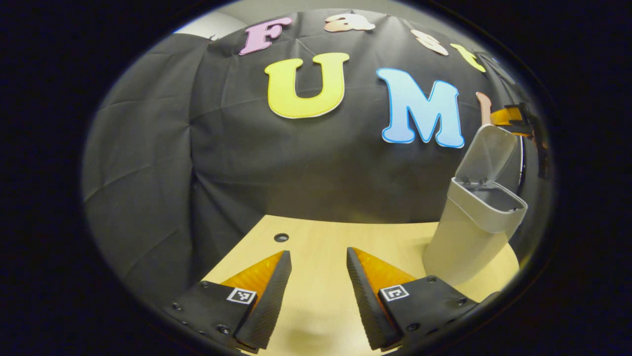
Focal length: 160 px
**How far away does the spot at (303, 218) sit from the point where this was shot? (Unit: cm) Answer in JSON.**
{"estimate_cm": 68.9}

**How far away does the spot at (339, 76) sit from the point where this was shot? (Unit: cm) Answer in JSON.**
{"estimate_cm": 44.6}

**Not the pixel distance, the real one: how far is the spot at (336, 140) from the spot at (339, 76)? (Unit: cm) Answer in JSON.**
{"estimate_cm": 28.5}

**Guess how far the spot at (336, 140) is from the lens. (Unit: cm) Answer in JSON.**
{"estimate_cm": 53.8}

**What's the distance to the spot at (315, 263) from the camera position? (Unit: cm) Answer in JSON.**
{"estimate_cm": 44.5}

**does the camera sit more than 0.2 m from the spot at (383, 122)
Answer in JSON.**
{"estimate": true}

